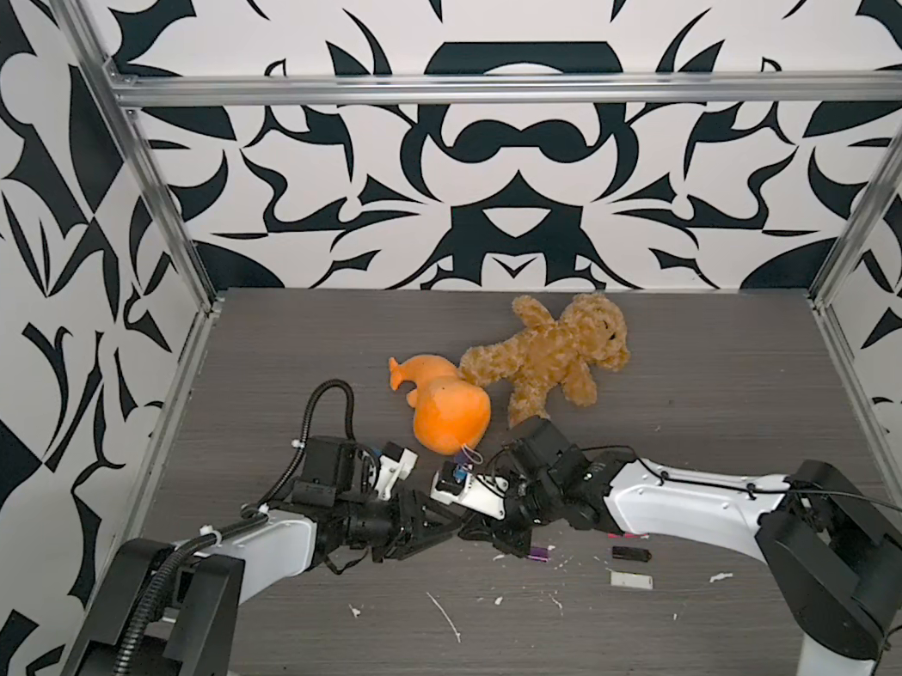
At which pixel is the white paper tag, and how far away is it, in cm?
(646, 581), 88.5 cm
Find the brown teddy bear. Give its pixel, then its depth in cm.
(566, 348), 106.1 cm
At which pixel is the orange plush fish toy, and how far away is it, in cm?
(453, 412), 96.2 cm
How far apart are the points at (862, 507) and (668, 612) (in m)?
0.42
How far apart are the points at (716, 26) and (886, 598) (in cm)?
75.3
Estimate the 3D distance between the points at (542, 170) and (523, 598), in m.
0.66
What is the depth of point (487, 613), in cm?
86.5
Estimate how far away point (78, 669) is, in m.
0.44
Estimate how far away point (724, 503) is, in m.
0.55
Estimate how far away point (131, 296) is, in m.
1.03
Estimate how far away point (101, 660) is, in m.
0.45
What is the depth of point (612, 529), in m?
0.66
